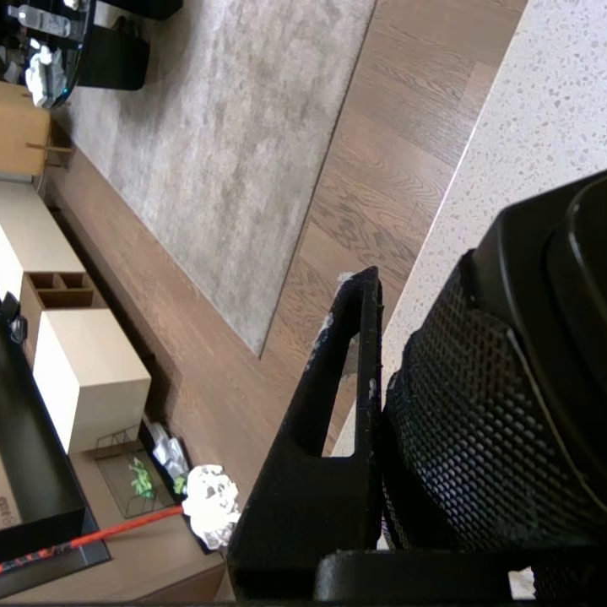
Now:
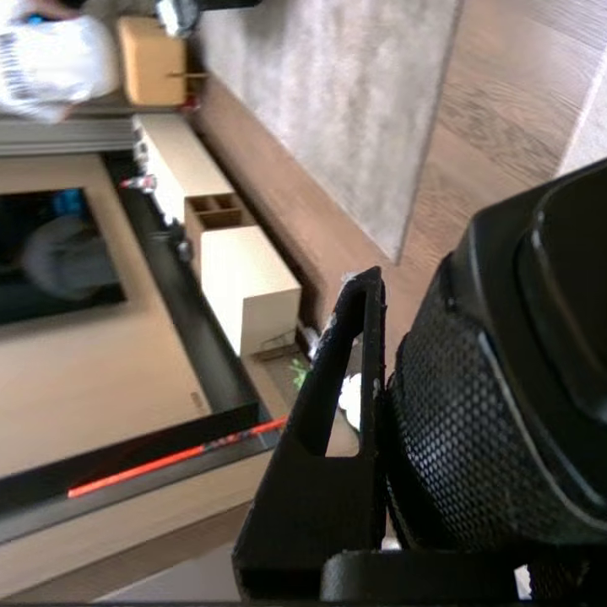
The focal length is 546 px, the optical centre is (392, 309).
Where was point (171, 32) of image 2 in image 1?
[36, 102]
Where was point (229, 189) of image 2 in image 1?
[80, 268]
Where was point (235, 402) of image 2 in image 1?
[55, 509]
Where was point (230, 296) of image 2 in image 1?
[64, 384]
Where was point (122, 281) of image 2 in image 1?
out of view
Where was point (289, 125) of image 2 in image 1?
[156, 209]
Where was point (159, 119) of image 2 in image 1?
[6, 187]
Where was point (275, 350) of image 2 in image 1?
[113, 448]
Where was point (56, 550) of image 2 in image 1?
out of view
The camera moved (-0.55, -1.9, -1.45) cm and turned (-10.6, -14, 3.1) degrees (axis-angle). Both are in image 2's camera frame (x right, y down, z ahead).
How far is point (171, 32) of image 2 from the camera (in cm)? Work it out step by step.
Same point in image 1: (36, 102)
Lens distortion: small
With the camera's turn undone = (36, 102) rotated by (10.6, 14, -3.1) degrees = (170, 27)
Shift in y = 27 - 32 = -5 px, too small to triangulate
Depth by eye ≈ 269.8 cm
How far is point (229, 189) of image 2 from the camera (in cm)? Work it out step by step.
Same point in image 1: (80, 268)
Lens distortion: small
With the camera's turn undone = (80, 268) rotated by (10.6, 14, -3.1) degrees = (228, 185)
Shift in y = 185 - 189 = -4 px, too small to triangulate
Depth by eye ≈ 357.6 cm
